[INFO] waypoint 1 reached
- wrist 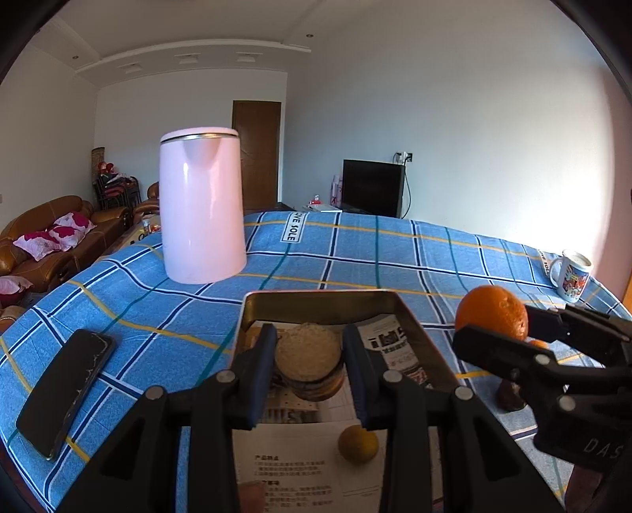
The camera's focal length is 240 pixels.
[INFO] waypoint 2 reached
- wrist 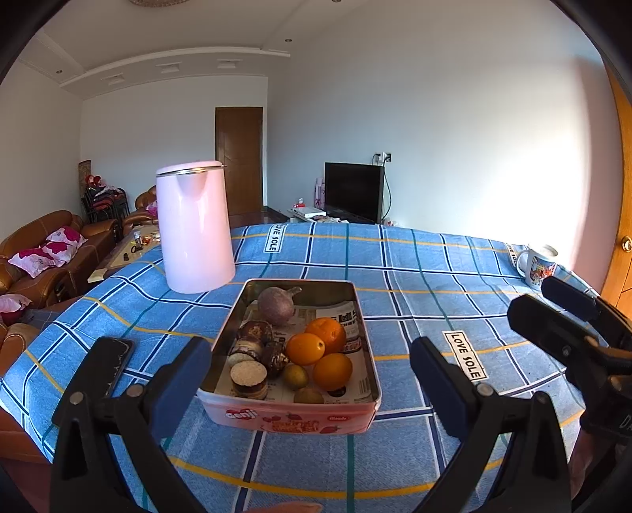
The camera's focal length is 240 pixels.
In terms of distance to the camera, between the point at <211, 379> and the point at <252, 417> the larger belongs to the point at <211, 379>.
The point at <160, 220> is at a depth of 33.9cm.
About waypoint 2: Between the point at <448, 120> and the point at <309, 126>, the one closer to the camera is the point at <448, 120>.
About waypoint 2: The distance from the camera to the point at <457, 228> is 129.5cm.
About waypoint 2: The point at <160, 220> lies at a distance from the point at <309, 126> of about 281.5cm.
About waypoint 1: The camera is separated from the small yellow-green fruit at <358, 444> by 11.4cm.
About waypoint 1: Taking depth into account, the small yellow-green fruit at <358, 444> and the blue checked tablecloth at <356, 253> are 33.1cm apart.
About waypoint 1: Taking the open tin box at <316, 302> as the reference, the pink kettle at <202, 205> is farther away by 5.1cm.
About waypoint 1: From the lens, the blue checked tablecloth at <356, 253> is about 41.2cm away.
